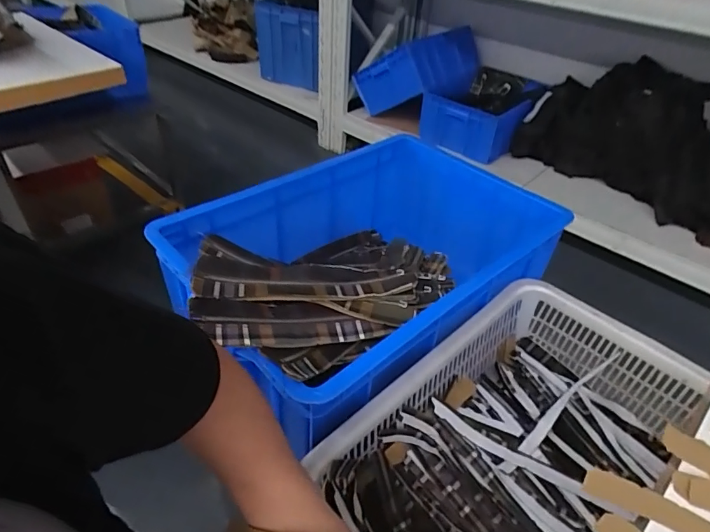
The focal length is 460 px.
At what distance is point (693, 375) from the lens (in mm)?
554

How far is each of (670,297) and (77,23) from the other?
2171 mm

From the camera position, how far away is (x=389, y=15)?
102.06 inches

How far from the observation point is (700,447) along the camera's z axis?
0.346 m

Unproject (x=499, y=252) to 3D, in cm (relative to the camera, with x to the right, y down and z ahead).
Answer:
(24.6, -2.2, 78.0)

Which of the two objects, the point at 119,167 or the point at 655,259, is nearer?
the point at 655,259

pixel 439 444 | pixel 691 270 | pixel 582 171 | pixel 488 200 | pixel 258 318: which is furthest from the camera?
pixel 582 171

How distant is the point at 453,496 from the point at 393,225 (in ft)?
1.686

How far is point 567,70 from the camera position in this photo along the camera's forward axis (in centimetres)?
207.4

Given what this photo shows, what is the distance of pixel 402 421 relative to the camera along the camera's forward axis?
1.684ft

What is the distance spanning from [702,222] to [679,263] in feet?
0.525

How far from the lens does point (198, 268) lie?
0.501 meters

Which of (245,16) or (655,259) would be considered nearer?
(655,259)

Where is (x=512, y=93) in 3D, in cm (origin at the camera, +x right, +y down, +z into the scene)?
(72.6, -79.8, 211.6)

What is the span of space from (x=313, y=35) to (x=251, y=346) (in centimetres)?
196.4

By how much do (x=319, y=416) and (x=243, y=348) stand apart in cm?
10.0

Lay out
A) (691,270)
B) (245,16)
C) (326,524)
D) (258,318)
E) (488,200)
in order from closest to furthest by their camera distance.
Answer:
1. (326,524)
2. (258,318)
3. (488,200)
4. (691,270)
5. (245,16)

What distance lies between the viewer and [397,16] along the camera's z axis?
2.454m

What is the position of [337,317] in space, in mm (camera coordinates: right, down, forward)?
(-20, 58, 516)

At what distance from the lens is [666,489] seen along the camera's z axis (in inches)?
12.70

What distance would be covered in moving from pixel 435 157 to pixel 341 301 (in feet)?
1.311

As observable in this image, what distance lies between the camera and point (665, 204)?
1.612m

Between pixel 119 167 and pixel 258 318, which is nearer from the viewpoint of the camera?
pixel 258 318
